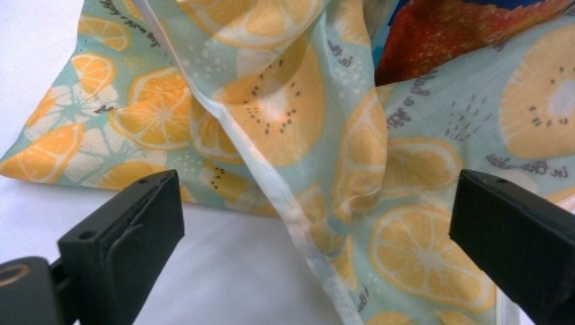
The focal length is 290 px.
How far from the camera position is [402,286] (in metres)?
0.126

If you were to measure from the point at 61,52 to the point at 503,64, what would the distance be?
0.211 metres

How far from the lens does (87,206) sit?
13.9 cm

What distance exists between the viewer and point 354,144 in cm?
7.2

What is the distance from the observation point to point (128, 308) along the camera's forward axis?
6.3 cm

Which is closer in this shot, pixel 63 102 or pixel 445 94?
pixel 445 94

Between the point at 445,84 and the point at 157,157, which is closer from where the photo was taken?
the point at 445,84

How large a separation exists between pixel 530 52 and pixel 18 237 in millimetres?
198

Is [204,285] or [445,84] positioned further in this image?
[204,285]

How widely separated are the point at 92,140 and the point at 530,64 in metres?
0.163

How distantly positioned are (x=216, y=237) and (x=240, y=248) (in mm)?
13

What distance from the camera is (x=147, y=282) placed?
0.234 feet

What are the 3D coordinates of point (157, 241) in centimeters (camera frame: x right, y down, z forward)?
(-3.4, 2.1, 7.7)

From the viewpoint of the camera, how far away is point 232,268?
14.0cm

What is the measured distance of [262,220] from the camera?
15.2 cm

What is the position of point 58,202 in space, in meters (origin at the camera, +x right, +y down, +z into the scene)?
(-0.107, 0.019, 0.137)

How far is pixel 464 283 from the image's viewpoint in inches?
4.54

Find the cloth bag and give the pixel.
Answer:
(285,136)
